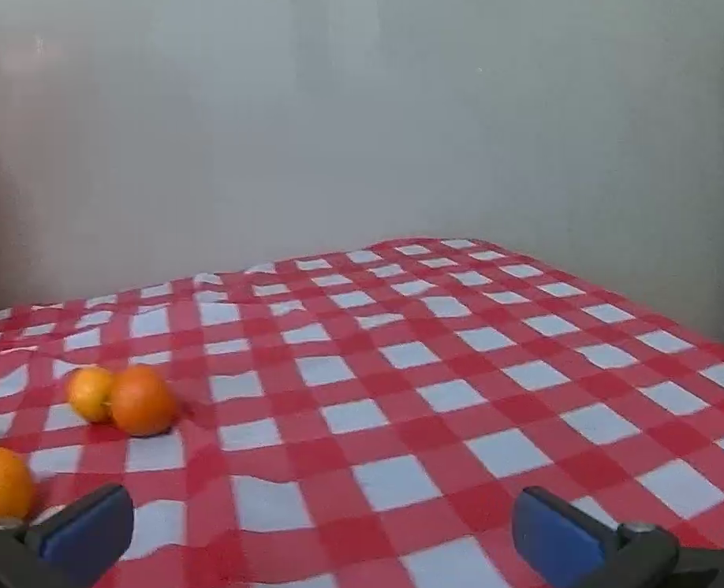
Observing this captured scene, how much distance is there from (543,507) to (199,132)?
0.538 m

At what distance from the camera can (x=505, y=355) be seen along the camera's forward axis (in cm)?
35.9

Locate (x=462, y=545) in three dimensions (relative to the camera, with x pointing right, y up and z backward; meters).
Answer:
(0.038, -0.092, -0.201)

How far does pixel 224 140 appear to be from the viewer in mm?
576

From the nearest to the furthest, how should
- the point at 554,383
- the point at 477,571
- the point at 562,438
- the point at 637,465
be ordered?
the point at 477,571
the point at 637,465
the point at 562,438
the point at 554,383

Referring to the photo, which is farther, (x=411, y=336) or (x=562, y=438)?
(x=411, y=336)

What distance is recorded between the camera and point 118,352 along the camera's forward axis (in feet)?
1.304

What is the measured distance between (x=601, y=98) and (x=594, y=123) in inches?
1.46

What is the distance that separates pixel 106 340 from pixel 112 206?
0.642 feet

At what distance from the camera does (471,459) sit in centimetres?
25.6

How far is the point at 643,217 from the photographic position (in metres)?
0.763

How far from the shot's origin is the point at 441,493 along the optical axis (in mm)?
234

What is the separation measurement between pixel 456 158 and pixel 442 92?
0.078m

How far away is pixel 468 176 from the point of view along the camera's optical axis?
0.667m

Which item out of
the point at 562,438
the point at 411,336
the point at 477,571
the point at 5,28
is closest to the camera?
the point at 477,571

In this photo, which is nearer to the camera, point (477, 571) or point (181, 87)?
point (477, 571)

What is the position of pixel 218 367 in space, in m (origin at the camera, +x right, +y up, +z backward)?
(-0.092, -0.047, -0.367)

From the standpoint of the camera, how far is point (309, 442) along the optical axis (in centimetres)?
27.8

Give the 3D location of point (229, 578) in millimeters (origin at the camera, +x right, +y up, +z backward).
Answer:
(-46, -99, -183)

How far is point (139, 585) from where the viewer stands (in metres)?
0.183

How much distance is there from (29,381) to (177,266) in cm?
25.2

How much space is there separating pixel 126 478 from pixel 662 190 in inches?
30.93

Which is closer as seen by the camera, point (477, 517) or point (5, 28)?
point (477, 517)
